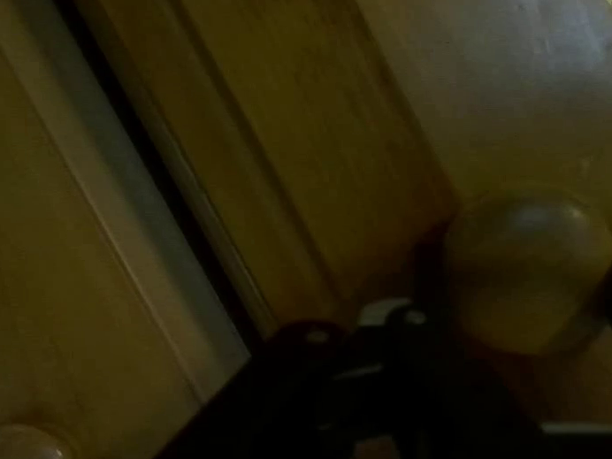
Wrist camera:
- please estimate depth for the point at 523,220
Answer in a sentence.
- From the lens, the point at 523,220 is about 15.3 centimeters away.
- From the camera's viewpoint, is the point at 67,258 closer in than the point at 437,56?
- no
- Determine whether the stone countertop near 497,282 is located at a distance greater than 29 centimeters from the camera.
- No stone countertop in view, so I can't say.
